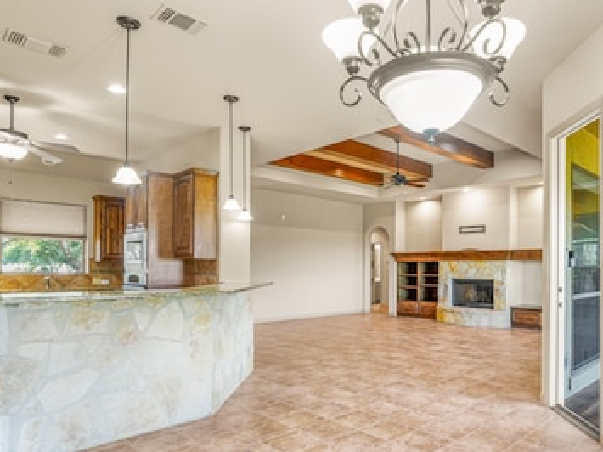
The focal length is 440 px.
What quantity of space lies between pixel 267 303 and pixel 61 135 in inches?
201

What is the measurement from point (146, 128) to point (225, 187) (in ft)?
4.07

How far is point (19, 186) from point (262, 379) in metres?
5.49

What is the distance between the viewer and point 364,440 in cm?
304

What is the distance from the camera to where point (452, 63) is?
149cm

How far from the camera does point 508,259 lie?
8375 mm

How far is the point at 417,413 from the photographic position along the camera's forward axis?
11.6 feet

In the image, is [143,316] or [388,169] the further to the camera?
[388,169]

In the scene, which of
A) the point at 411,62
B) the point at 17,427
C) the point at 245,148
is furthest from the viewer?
the point at 245,148

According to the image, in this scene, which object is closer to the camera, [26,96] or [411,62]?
[411,62]

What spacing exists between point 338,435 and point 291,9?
298 centimetres

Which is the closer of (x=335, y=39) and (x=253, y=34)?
(x=335, y=39)

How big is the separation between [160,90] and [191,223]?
1.53 metres

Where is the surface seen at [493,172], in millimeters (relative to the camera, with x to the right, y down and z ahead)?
(3840, -1049, 8487)

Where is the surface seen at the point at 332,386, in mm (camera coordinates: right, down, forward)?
(339, 1672, 4484)

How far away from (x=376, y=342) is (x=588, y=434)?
4240 millimetres

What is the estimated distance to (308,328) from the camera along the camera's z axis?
28.6 feet

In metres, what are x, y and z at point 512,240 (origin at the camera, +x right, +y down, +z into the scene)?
(4.33, 0.30, 8.59)

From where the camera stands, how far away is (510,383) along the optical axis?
4.33 meters

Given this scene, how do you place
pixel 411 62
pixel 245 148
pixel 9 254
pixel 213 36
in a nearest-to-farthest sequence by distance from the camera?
pixel 411 62 → pixel 213 36 → pixel 245 148 → pixel 9 254

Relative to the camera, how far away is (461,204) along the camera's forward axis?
9.58m

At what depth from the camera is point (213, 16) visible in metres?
3.25

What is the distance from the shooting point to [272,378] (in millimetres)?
4919
